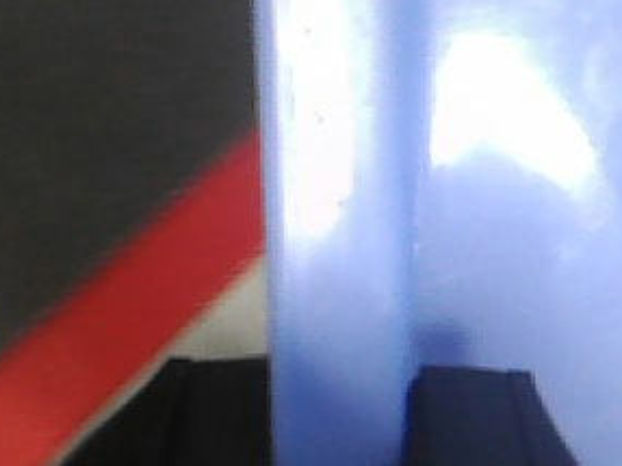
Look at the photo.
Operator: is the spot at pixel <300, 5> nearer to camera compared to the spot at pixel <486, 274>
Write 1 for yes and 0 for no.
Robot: 1
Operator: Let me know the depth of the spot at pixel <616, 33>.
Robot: 0.126 m
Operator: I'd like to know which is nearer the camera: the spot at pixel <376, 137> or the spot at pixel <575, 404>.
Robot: The spot at pixel <376, 137>
